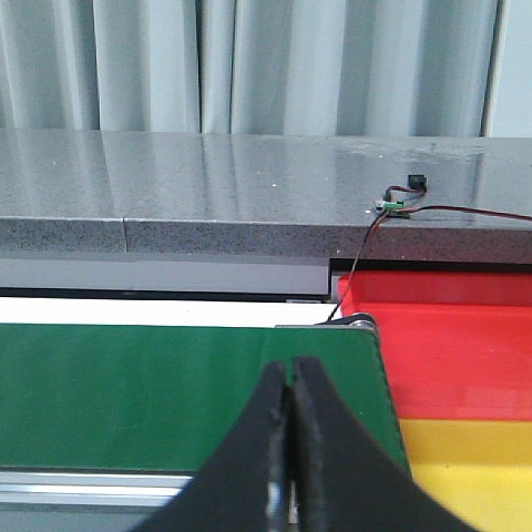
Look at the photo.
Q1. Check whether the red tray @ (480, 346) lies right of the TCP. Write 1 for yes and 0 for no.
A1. 1

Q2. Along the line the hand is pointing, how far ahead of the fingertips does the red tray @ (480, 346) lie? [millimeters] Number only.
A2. 362

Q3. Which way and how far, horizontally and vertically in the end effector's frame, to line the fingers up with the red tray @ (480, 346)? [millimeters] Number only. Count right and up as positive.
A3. (180, -196)

